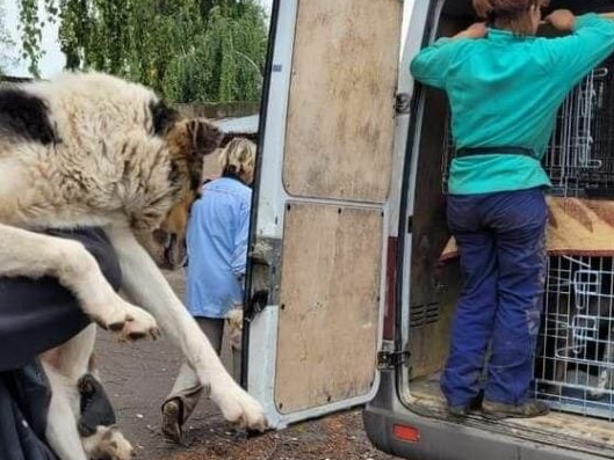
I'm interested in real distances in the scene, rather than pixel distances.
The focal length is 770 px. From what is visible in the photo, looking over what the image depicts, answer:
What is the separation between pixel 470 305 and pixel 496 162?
679mm

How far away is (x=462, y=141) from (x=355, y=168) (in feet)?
1.67

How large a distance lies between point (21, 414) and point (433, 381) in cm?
321

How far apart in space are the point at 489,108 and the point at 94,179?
2.28 metres

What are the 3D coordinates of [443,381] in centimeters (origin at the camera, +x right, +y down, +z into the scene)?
(63, 71, 372)

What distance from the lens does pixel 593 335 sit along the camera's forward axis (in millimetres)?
4104

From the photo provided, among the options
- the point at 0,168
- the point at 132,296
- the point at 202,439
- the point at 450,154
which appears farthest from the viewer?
the point at 202,439

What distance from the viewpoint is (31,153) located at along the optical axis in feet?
5.66

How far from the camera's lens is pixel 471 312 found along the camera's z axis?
147 inches

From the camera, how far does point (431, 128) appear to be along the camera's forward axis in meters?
4.21

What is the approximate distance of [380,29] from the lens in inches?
153

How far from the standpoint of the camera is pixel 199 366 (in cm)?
199

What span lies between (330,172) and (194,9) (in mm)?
5551

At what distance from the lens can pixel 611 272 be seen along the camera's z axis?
3867 mm

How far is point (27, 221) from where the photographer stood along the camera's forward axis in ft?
5.62

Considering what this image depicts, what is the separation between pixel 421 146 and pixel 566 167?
2.46ft

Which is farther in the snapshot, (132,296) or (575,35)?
(575,35)

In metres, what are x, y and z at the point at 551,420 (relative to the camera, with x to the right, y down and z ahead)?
(1.10, 0.87, 3.69)

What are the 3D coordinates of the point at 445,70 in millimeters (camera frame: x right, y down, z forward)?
(618, -730, 3629)

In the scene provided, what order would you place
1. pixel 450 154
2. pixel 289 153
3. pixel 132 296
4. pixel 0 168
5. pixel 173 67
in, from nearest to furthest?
1. pixel 0 168
2. pixel 132 296
3. pixel 289 153
4. pixel 450 154
5. pixel 173 67

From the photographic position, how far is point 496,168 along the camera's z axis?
11.8 feet

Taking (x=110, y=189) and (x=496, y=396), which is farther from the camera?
(x=496, y=396)

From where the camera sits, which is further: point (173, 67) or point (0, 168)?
point (173, 67)
